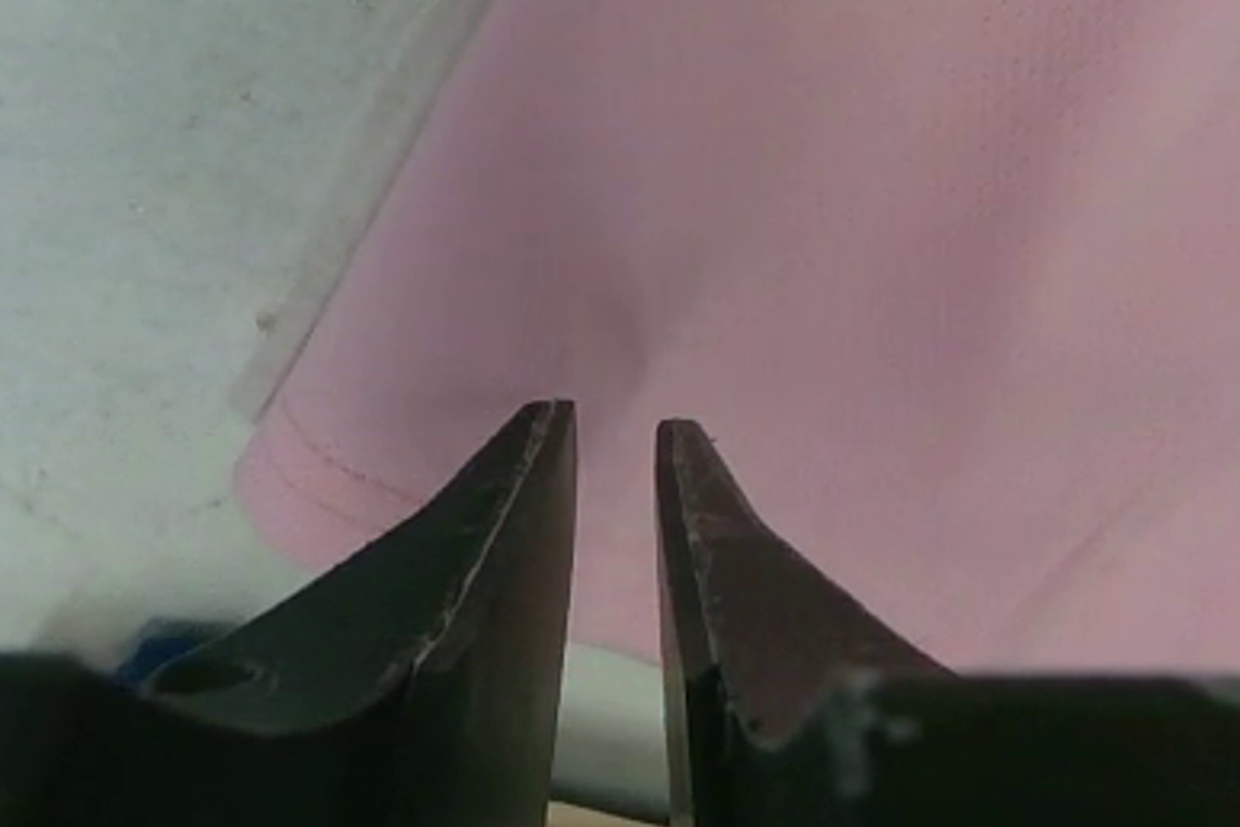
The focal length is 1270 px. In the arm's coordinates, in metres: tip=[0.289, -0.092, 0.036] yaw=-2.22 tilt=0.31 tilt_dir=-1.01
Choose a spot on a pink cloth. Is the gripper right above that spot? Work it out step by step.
Pink cloth: at (1078, 91)
Where the gripper would land: (598, 322)
Offset right in the picture: about 0.061 m
Offset up in the picture: about 0.032 m
Picture right, in the arm's axes = (cos(yaw), sin(yaw)) = (cos(-2.22), sin(-2.22)) = (-0.605, -0.797)
Picture up, in the arm's axes = (-sin(yaw), cos(yaw)) = (0.797, -0.605)
Move = offset right * picture right + offset up * picture up = 0.061 * (-0.605, -0.797) + 0.032 * (0.797, -0.605) = (-0.011, -0.068) m
Goal = tip + move = (0.289, -0.092) + (-0.011, -0.068) = (0.278, -0.160) m
Distance to move = sqrt((-0.011)^2 + (-0.068)^2) = 0.069 m
Lined up (within 0.02 m)? 0.069 >= 0.02, so no
